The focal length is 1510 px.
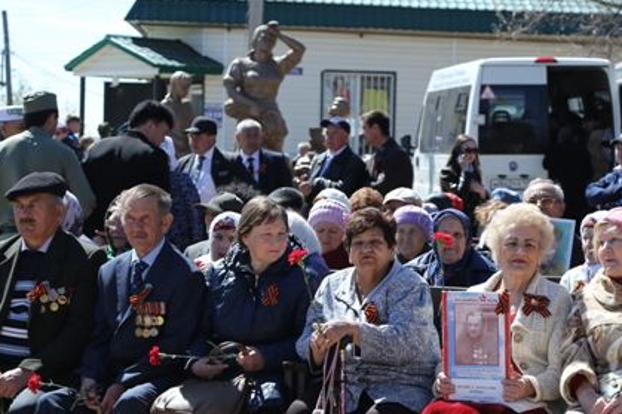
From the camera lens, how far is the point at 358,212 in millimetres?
6635

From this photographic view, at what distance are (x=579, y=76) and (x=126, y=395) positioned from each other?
1168cm

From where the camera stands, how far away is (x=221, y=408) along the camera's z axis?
6.54m

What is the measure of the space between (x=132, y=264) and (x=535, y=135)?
10651 mm

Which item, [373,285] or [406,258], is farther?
[406,258]

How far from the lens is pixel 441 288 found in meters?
7.01

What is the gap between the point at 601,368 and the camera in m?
6.08

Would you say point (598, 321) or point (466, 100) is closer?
point (598, 321)

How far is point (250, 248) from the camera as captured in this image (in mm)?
6951

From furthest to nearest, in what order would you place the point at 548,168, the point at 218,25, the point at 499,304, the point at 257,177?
the point at 218,25 > the point at 548,168 > the point at 257,177 > the point at 499,304

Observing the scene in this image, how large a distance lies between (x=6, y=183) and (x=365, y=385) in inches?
135

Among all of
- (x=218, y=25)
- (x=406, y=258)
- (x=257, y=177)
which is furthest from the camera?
(x=218, y=25)

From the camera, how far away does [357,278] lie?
6.65 m

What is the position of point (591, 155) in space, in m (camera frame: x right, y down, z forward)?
(3.11, -0.58, 16.69)

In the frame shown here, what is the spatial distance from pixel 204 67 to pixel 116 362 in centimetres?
2265

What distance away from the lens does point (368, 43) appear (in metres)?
30.8

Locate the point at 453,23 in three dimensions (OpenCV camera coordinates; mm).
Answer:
(2852, -3686, 30241)

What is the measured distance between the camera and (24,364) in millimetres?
6909

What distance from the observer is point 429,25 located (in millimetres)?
30186

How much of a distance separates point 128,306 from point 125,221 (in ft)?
1.28

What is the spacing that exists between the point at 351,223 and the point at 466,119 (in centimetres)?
1080

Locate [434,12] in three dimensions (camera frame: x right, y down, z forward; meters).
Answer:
(2.47, -3.89, 30.26)
